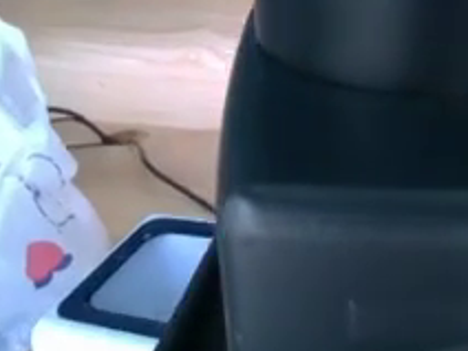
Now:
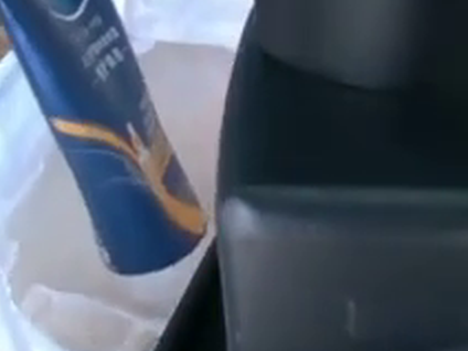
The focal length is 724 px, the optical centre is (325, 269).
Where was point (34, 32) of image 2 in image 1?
out of view
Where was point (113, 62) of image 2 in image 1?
out of view
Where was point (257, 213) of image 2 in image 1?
on the gripper
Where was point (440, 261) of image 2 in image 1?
on the gripper
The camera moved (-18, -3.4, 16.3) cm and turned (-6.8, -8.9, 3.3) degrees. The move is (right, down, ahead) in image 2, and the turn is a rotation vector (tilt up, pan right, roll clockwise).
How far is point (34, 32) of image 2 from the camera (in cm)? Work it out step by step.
Same point in image 1: out of view, so can't triangulate
Depth by eye ≈ 28.0 cm
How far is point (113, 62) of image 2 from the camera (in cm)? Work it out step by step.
Same point in image 1: out of view, so can't triangulate
Depth by eye ≈ 32.2 cm
